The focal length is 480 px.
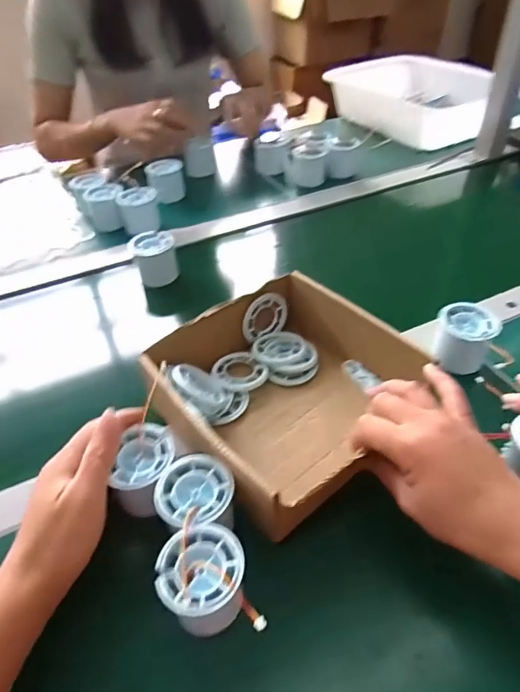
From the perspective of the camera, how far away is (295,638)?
392 mm

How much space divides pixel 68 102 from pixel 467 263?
2.833 ft

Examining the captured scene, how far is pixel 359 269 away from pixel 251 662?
0.92m

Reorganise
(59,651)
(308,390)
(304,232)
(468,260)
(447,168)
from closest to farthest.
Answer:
1. (59,651)
2. (308,390)
3. (447,168)
4. (468,260)
5. (304,232)

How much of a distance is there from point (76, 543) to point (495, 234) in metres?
0.94

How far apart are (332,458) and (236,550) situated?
13.2 centimetres

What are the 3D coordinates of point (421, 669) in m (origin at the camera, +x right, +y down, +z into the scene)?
(0.128, 0.256, 0.378)

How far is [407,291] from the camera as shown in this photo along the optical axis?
1.12m

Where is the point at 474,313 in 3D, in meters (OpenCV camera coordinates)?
(0.216, -0.033, 0.480)

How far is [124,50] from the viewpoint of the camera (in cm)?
87.3

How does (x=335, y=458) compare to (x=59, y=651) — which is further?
(x=335, y=458)

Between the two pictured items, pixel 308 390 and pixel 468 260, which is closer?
pixel 308 390

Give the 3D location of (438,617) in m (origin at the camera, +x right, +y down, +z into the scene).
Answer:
(0.146, 0.221, 0.389)

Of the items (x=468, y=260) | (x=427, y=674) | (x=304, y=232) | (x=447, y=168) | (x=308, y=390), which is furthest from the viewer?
(x=304, y=232)

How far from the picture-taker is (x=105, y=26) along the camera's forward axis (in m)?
0.85

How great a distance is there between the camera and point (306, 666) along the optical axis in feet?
1.26

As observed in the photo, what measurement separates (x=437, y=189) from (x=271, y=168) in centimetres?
36.1

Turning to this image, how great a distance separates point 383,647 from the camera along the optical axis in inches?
15.32

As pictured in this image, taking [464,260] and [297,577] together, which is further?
[464,260]

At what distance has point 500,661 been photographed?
0.36 m

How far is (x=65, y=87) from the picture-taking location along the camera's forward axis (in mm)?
897

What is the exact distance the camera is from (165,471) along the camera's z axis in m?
0.36

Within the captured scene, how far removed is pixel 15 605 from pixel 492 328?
449 mm
